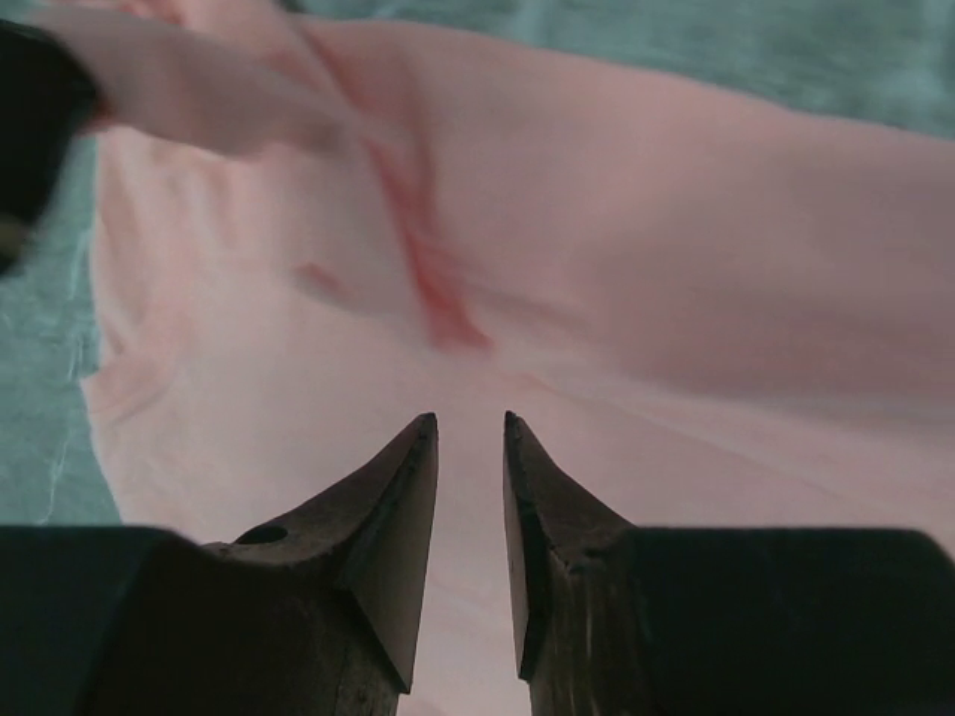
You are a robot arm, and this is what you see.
what's the side-to-side gap from the fingers to the pink cloth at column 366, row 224
(in centimetres) A rough figure will do.
=> 4 cm to the left
How far ahead, along the approach direction, is the pink cloth from the gripper fingers, in centimetres? A rough figure will do.
=> 11 cm
